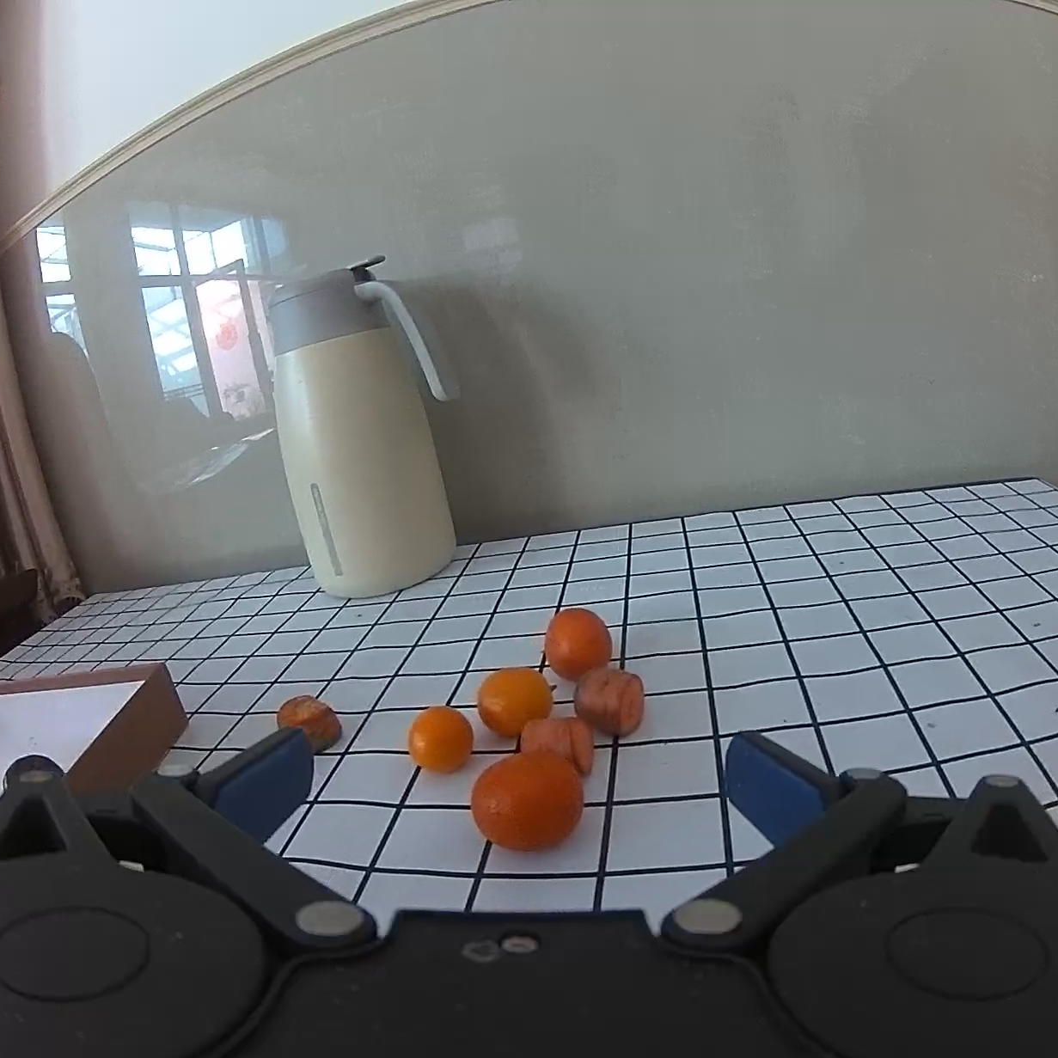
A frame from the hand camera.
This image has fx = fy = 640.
In image pixels, stepping by dx = x of the large orange at pixel [529, 797] minus x of the cream thermos jug at pixel [366, 486] moves you which way, left or right?
A. right B. left
A. right
If this image were displayed mirrored, would the cream thermos jug at pixel [366, 486] show up on the left or right half?
A. right B. left
A. right
Towing the large orange at pixel [529, 797] and the cream thermos jug at pixel [366, 486] away from the lens together, is the large orange at pixel [529, 797] the trailing one?
A. no B. yes
B. yes
